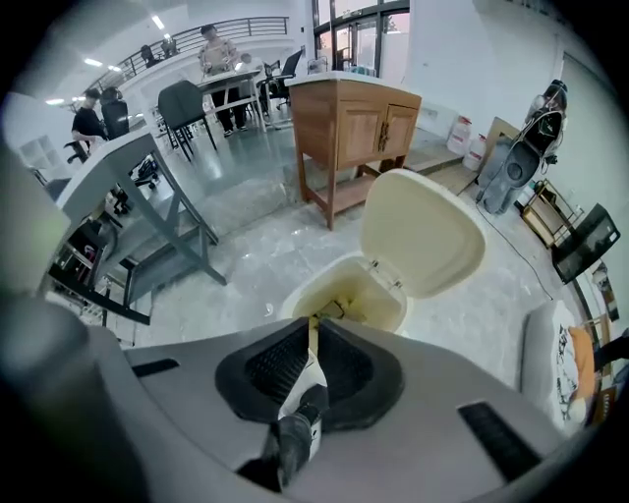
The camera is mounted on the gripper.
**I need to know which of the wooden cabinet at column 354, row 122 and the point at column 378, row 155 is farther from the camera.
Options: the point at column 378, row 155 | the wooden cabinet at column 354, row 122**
the point at column 378, row 155

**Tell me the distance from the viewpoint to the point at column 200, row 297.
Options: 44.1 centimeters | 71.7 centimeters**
71.7 centimeters

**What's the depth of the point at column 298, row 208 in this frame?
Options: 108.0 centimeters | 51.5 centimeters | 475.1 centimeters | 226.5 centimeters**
108.0 centimeters

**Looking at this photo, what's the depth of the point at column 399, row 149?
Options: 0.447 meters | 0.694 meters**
0.694 meters

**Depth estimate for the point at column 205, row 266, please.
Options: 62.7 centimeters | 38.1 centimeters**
62.7 centimeters

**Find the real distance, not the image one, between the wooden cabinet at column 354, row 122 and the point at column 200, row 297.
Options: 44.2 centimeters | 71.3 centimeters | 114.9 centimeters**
114.9 centimeters

